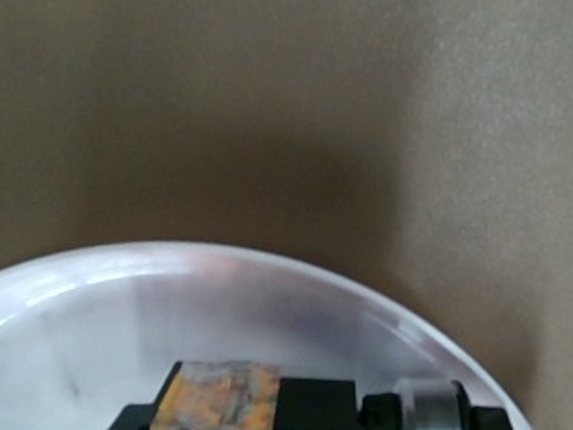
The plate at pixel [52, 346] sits 15.8 cm from the camera.
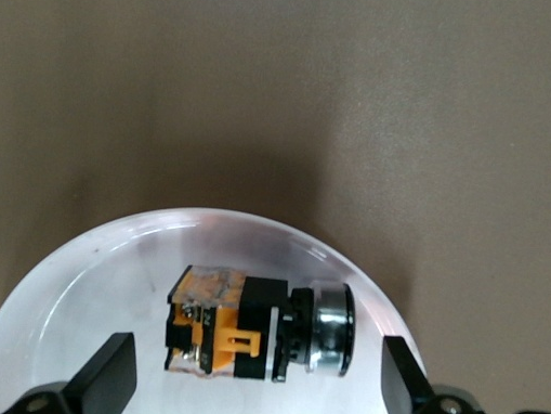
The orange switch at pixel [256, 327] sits 14.1 cm from the camera.
